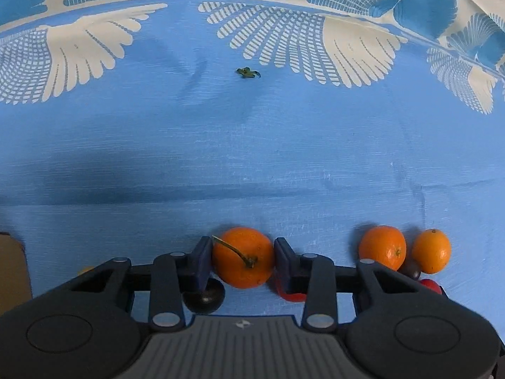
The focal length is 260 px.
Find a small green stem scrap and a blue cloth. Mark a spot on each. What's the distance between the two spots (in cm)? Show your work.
Small green stem scrap: at (247, 73), depth ≈ 21.5 cm
Blue cloth: at (252, 142), depth ≈ 19.5 cm
Difference in the image plane ≈ 6.4 cm
Depth difference = 21.5 - 19.5 = 2.0 cm
Distance = √(difference in the image plane² + depth difference²) = √(6.4² + 2.0²) = 6.7 cm
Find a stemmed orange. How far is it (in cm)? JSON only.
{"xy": [244, 256], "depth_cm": 13.2}
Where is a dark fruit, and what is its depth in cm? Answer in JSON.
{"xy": [204, 299], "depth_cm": 13.2}
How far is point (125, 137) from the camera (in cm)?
18.1
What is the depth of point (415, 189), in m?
0.21
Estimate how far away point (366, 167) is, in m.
0.20
